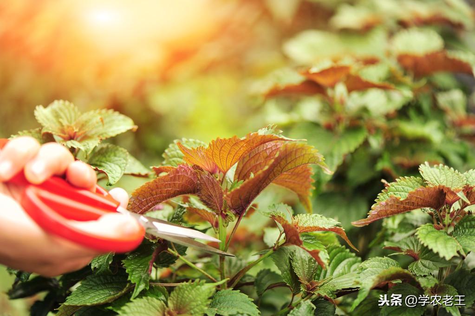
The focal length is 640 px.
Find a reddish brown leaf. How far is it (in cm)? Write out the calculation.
Position in the image: (271, 172)
Edge pixels: (228, 203), (312, 147)
Size in pixels = sqrt((312 - 228)**2 + (203 - 147)**2) = 101 px
True size ~ 6.9 cm
Distance from the camera = focal length * true size / size in pixels = 640 * 6.9 / 101 = 43.7 cm
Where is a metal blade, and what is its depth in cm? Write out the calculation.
Position in the image: (166, 227)
Edge pixels: (117, 210), (220, 241)
Size in pixels = sqrt((220 - 117)**2 + (241 - 210)**2) = 108 px
True size ~ 7.1 cm
Distance from the camera = focal length * true size / size in pixels = 640 * 7.1 / 108 = 42.1 cm
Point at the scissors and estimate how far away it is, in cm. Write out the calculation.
Position in the image: (90, 207)
Edge pixels: (11, 181), (231, 254)
Size in pixels = sqrt((231 - 11)**2 + (254 - 181)**2) = 232 px
True size ~ 14.3 cm
Distance from the camera = focal length * true size / size in pixels = 640 * 14.3 / 232 = 39.4 cm
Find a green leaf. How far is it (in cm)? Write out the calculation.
Position in the image: (98, 290)
Edge pixels: (66, 299), (126, 282)
Size in pixels = sqrt((126 - 66)**2 + (299 - 282)**2) = 62 px
True size ~ 4.5 cm
Distance from the camera = focal length * true size / size in pixels = 640 * 4.5 / 62 = 46.5 cm
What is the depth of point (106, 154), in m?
0.518
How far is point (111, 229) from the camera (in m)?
0.390
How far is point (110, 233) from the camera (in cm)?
38.9
